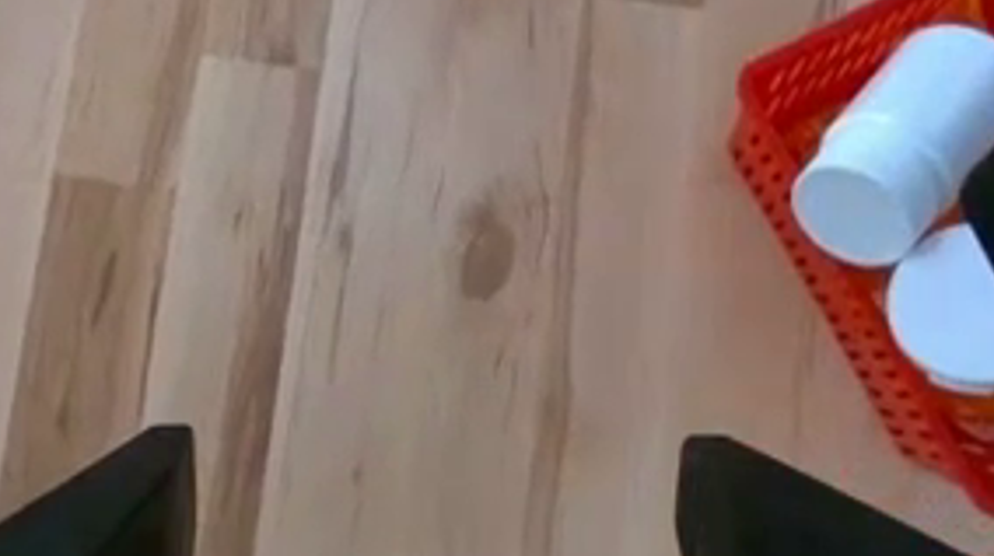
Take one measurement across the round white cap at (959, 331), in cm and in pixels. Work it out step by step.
True size: about 4.3 cm
Opposite edges: (915, 249), (992, 390)
Size in the image = sqrt((992 - 915)^2 + (390 - 249)^2) = 161 px
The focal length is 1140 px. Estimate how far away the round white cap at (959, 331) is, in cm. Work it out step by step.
Distance = focal length * true size / size in the image = 1140 * 4.3 / 161 = 30.4 cm
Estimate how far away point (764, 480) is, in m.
0.093
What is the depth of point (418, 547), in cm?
37.8
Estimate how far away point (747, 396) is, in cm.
38.7
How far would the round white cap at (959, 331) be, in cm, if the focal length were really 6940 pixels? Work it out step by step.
Distance = focal length * true size / size in the image = 6940 * 4.3 / 161 = 185.4 cm
